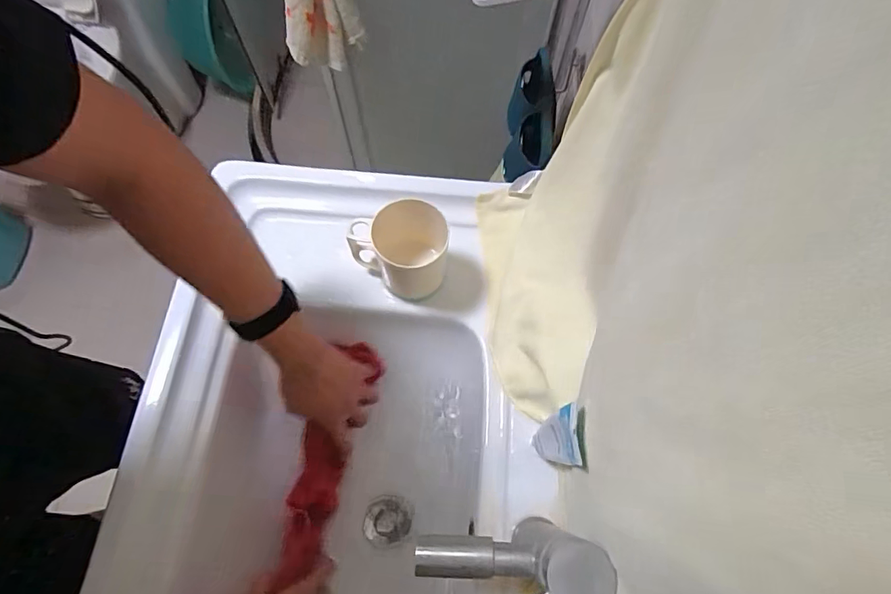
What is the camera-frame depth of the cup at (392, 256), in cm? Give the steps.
Edges: (406, 198), (406, 302)
True size across the view ≈ 11.7 cm
Apparent size = 302 - 198 = 104 px
Focal length ≈ 480 px
Depth = focal length × true size / apparent size = 480 × 11.7 / 104 = 54.0 cm
